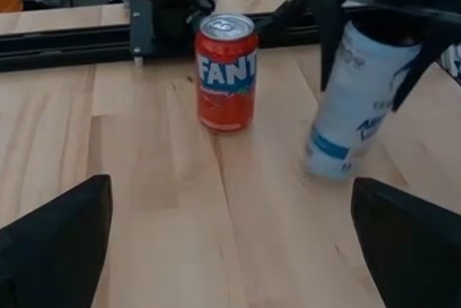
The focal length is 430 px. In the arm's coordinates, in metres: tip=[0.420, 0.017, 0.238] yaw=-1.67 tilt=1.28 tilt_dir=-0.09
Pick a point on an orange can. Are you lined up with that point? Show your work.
Orange can: at (226, 37)
Where the gripper would land if lowered straight down: below the picture
Gap right in the picture ≈ 0.007 m
Gap up in the picture ≈ 0.306 m
Picture right, in the arm's axes = (cos(yaw), sin(yaw)) = (cos(-1.67), sin(-1.67)) = (-0.099, -0.995)
Picture up, in the arm's axes = (-sin(yaw), cos(yaw)) = (0.995, -0.099)
Move = gap right * picture right + gap up * picture up = 0.007 * (-0.099, -0.995) + 0.306 * (0.995, -0.099) = (0.304, -0.037) m
New position = tip + move = (0.420, 0.017) + (0.304, -0.037) = (0.724, -0.020) m
Distance to move = sqrt(0.304^2 + (-0.037)^2) = 0.306 m
Lined up (within 0.02 m)? 0.306 >= 0.02, so no
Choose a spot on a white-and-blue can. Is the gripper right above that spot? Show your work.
White-and-blue can: at (373, 62)
Where the gripper would land if lowered straight down: below the picture
Gap right in the picture ≈ 0.116 m
Gap up in the picture ≈ 0.215 m
Picture right, in the arm's axes = (cos(yaw), sin(yaw)) = (cos(-1.67), sin(-1.67)) = (-0.099, -0.995)
Picture up, in the arm's axes = (-sin(yaw), cos(yaw)) = (0.995, -0.099)
Move = gap right * picture right + gap up * picture up = 0.116 * (-0.099, -0.995) + 0.215 * (0.995, -0.099) = (0.202, -0.137) m
New position = tip + move = (0.420, 0.017) + (0.202, -0.137) = (0.622, -0.120) m
Distance to move = sqrt(0.202^2 + (-0.137)^2) = 0.244 m
Lined up (within 0.02 m)? 0.244 >= 0.02, so no
